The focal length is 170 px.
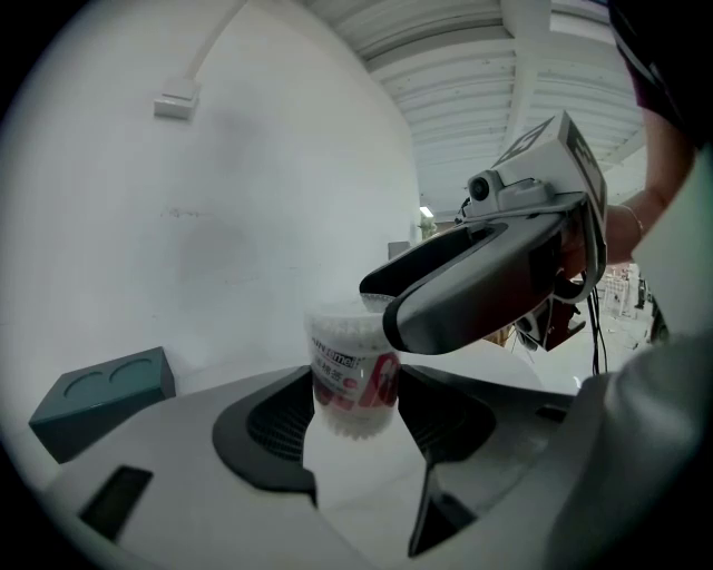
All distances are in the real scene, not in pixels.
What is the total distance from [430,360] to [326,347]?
300 millimetres

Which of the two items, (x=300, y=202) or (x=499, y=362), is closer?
(x=499, y=362)

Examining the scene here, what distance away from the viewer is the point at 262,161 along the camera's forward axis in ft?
1.131

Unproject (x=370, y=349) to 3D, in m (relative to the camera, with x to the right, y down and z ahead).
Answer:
(0.006, 0.027, 0.069)

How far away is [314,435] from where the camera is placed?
0.522 feet

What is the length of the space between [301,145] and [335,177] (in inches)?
7.10

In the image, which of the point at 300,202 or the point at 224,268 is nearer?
the point at 224,268

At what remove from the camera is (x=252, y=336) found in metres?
0.358

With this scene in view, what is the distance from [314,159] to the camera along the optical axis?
486 millimetres

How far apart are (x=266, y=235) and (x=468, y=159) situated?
330.7cm

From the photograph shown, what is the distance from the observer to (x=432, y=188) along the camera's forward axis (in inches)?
127.57

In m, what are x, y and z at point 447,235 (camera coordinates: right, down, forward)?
(0.068, -0.037, 0.114)

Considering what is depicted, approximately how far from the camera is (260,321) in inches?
14.81

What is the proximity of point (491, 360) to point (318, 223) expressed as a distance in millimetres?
591

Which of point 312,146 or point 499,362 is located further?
point 312,146

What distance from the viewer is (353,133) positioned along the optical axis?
2.154 ft

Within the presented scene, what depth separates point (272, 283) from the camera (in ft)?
1.331

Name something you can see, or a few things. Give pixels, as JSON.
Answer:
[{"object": "beamed industrial ceiling", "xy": [501, 68]}]
